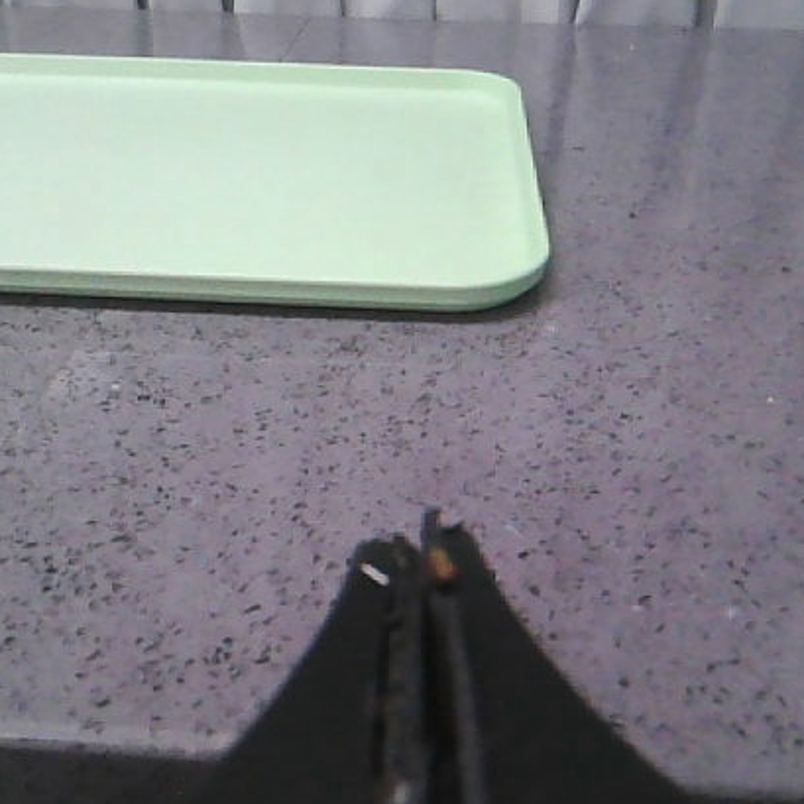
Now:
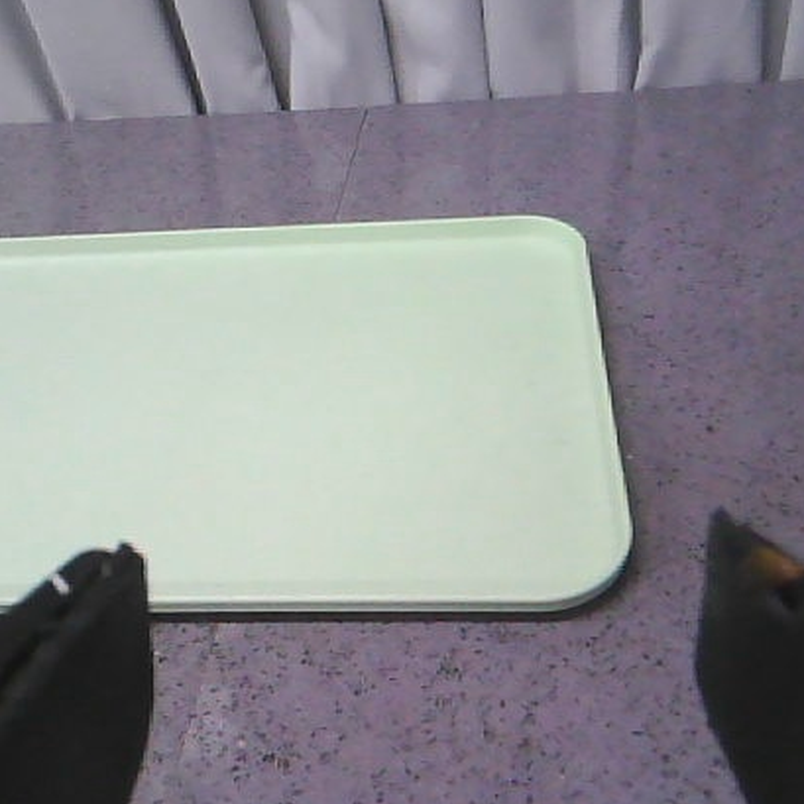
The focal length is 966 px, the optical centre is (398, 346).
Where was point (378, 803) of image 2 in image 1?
[261, 430]
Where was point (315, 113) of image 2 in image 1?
[258, 16]
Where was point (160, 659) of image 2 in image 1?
[33, 329]
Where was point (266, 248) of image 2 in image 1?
[195, 82]
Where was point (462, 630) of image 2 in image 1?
[367, 325]
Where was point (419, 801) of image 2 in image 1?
[306, 430]
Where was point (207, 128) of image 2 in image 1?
[147, 17]
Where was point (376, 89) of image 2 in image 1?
[322, 0]
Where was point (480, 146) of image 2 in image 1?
[421, 45]
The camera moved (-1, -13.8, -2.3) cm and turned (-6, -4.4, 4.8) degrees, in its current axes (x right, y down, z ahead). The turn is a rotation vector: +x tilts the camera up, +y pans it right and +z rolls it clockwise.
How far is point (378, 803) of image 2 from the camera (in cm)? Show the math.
Match in image 1: (261, 430)
Lens distortion: small
With the camera's turn undone = (261, 430) rotated by (6, 4.4, -4.8) degrees = (340, 336)
Parallax in y = 336 - 803 = -467 px
Pixels from centre = 336 - 346 = -10 px
Depth = (focal length × move down - pixels from centre × move ahead) / parallax = (966 × (-13.8) - (-10) × (-2.3)) / (-467) = (-13330.8 - 23) / (-467) = -13353.8 / (-467) = 28.6 cm
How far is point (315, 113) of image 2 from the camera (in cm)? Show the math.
Match in image 1: (258, 16)
Lens distortion: small
With the camera's turn undone = (258, 16) rotated by (6, 4.4, -4.8) degrees = (297, -87)
Parallax in y = -87 - 113 = -200 px
Pixels from centre = -87 - 346 = -433 px
Depth = (focal length × move down - pixels from centre × move ahead) / parallax = (966 × (-13.8) - (-433) × (-2.3)) / (-200) = (-13330.8 - 995.9) / (-200) = -14326.7 / (-200) = 71.6 cm
